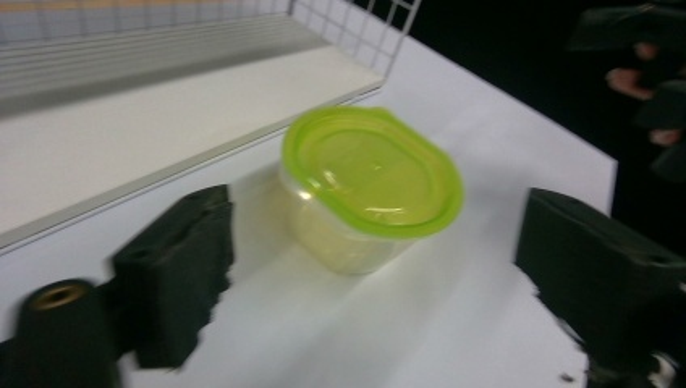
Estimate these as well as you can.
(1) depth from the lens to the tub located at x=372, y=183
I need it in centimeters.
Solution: Around 19.1 cm
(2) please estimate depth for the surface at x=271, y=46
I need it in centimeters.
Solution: Around 36.0 cm
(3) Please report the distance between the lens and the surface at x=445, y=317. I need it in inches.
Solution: Around 8.5 in
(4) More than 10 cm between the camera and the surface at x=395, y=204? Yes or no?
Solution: Yes
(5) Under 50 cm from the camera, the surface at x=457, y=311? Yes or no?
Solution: Yes
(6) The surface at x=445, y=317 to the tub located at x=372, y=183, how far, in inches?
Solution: Around 3.8 in
